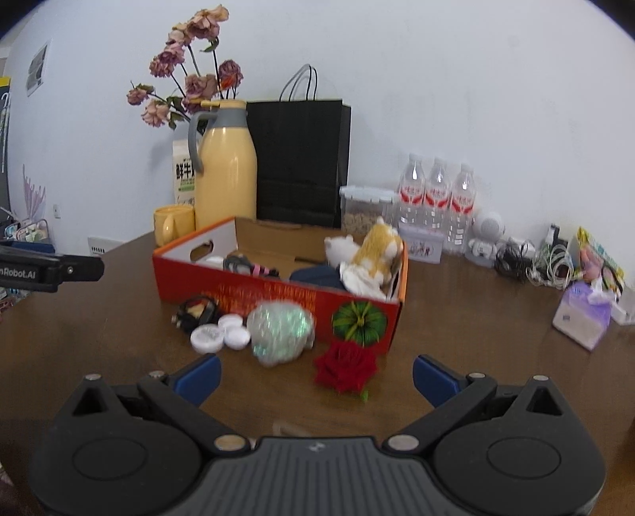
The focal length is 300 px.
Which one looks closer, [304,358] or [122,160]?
[304,358]

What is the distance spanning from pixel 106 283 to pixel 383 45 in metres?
0.81

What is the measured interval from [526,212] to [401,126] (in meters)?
0.39

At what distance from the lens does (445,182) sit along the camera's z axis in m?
0.64

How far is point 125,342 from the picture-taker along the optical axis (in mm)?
297

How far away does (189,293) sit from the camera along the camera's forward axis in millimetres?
365

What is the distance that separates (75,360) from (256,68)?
2.669 ft

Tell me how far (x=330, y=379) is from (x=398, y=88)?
0.68 metres

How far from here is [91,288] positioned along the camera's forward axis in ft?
1.32

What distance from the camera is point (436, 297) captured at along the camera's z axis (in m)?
0.47

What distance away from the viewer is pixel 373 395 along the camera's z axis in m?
0.27

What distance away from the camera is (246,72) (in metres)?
0.66

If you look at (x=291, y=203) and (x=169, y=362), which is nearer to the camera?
(x=169, y=362)

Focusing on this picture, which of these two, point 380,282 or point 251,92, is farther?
point 251,92

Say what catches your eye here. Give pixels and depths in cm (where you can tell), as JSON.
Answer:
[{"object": "red rose", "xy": [345, 367], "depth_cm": 26.4}, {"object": "purple tissue pack", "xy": [582, 316]}, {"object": "small tin", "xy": [423, 246], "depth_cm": 60.7}]

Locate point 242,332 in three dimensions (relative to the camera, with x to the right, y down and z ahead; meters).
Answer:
(-0.086, 0.052, 0.325)

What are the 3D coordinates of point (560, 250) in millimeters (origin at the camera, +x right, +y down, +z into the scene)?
(607, -89, 550)

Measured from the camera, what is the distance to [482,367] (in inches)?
12.03
